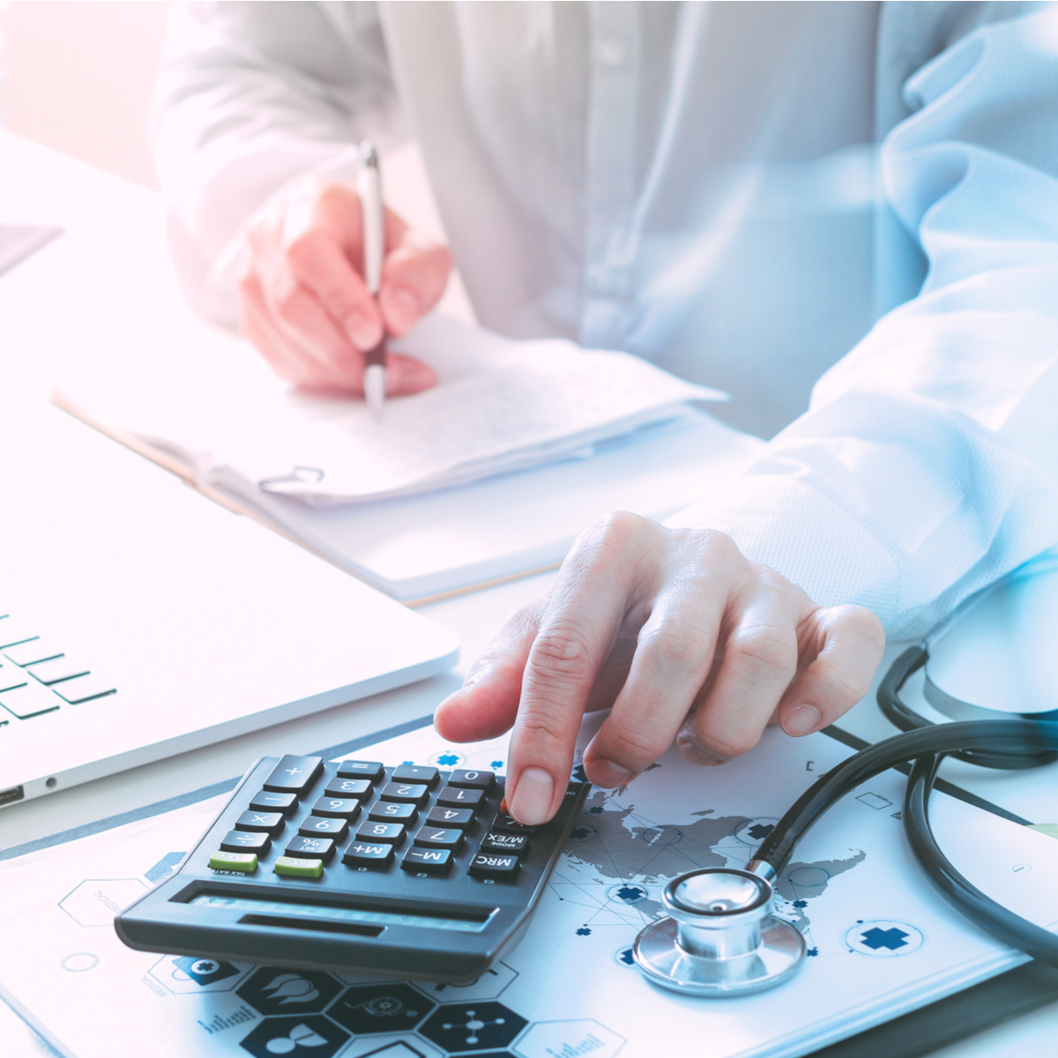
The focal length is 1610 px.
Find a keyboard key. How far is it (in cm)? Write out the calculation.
Pixel: (84, 689)
Edge pixels: (54, 691), (113, 684)
Span in the image = sqrt((113 - 54)**2 + (691 - 684)**2) = 59 px
Real span ~ 1.9 cm
Distance from the camera = focal length * real span / span in the image = 1610 * 1.9 / 59 = 51.8 cm
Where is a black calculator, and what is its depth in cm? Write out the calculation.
Pixel: (355, 873)
Edge pixels: (115, 920), (562, 847)
Span in the image = sqrt((562 - 115)**2 + (920 - 847)**2) = 453 px
Real span ~ 11.6 cm
Distance from the camera = focal length * real span / span in the image = 1610 * 11.6 / 453 = 41.2 cm
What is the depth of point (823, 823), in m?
0.450
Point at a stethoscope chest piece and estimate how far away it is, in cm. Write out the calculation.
Pixel: (718, 937)
Edge pixels: (637, 940), (800, 935)
Span in the image = sqrt((800 - 637)**2 + (940 - 935)**2) = 163 px
Real span ~ 4.0 cm
Distance from the camera = focal length * real span / span in the image = 1610 * 4.0 / 163 = 39.5 cm
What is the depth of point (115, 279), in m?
1.030
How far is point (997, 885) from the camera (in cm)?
42.0
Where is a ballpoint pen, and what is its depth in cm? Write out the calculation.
Pixel: (374, 264)
Edge pixels: (369, 139), (376, 413)
Span in the image = sqrt((376 - 369)**2 + (413 - 139)**2) = 274 px
Real span ~ 13.9 cm
Distance from the camera = focal length * real span / span in the image = 1610 * 13.9 / 274 = 81.7 cm
